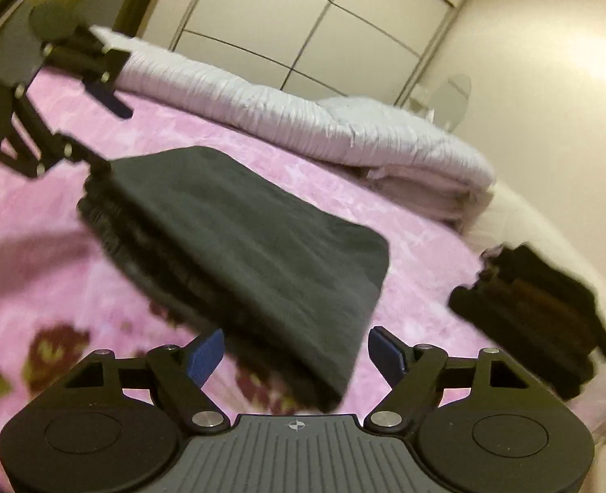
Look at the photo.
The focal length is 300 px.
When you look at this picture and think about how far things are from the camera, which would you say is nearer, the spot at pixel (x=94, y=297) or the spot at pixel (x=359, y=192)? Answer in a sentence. The spot at pixel (x=94, y=297) is nearer the lens.
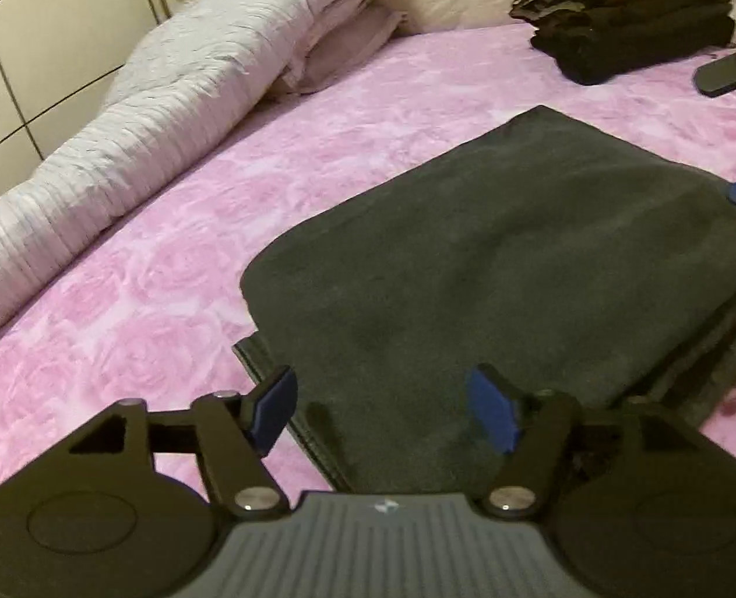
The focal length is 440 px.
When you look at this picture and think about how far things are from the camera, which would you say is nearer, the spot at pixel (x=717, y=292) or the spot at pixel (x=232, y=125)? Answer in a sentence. The spot at pixel (x=717, y=292) is nearer the lens.
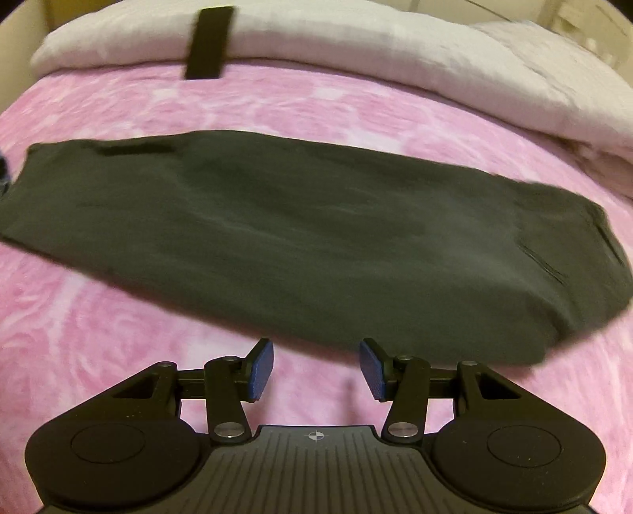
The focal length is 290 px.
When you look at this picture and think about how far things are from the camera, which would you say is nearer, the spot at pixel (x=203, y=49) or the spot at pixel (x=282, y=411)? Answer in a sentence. The spot at pixel (x=282, y=411) is nearer the lens.
